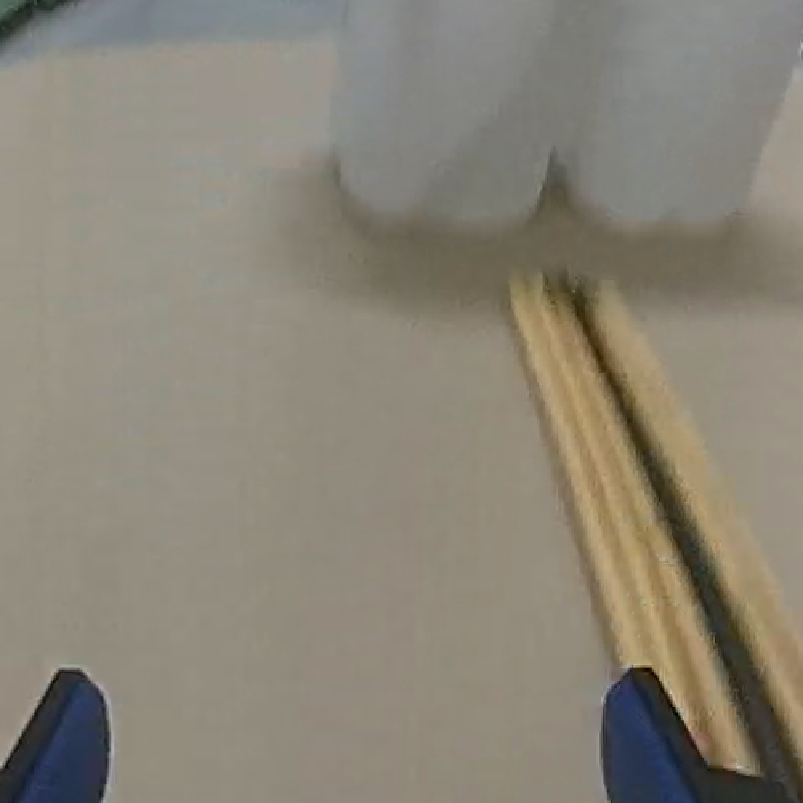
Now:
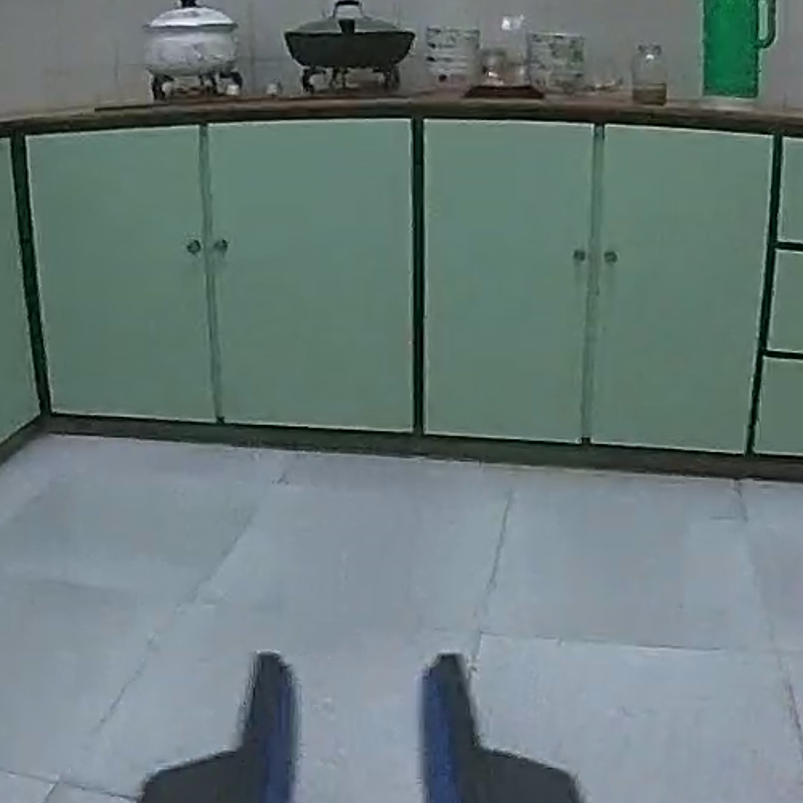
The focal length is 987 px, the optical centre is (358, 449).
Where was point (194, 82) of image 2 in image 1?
out of view
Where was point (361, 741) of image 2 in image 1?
hidden
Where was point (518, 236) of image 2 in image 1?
out of view
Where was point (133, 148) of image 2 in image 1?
out of view
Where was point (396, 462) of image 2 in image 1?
hidden
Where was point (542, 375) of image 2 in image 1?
out of view
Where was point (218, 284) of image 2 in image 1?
out of view
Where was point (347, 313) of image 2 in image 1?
out of view
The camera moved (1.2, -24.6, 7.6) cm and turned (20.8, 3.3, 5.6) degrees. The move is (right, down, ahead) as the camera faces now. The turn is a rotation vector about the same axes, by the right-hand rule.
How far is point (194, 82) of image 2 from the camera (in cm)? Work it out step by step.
Same point in image 1: out of view, so can't triangulate
Estimated depth ≈ 222.8 cm
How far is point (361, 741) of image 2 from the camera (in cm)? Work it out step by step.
Same point in image 1: hidden, so can't triangulate
Estimated depth ≈ 130.9 cm
